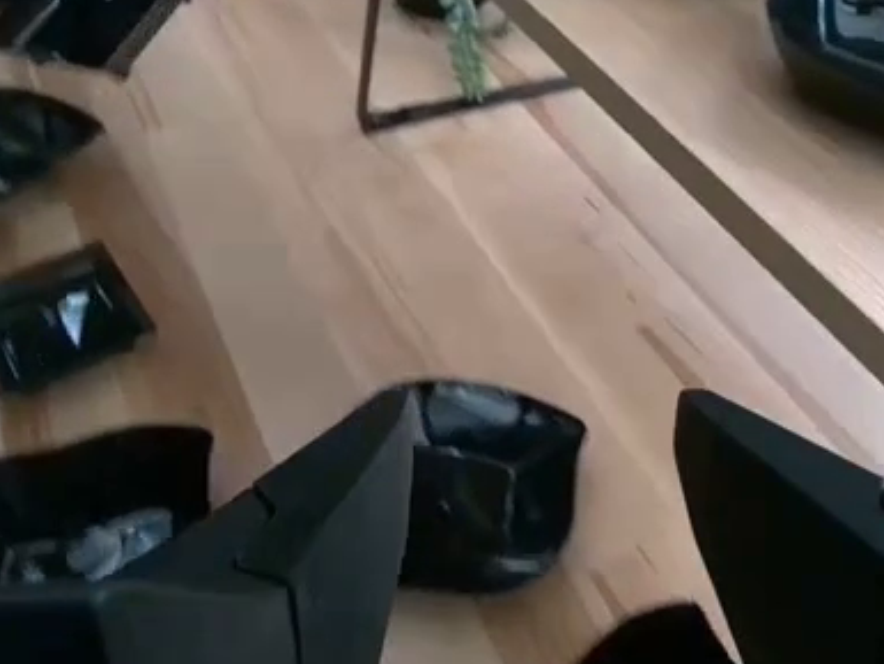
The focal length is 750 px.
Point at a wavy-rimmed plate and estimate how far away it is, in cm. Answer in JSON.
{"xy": [494, 479], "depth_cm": 27.0}
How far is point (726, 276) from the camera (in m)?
0.394
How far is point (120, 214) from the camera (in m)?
0.368
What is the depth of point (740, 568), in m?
0.085
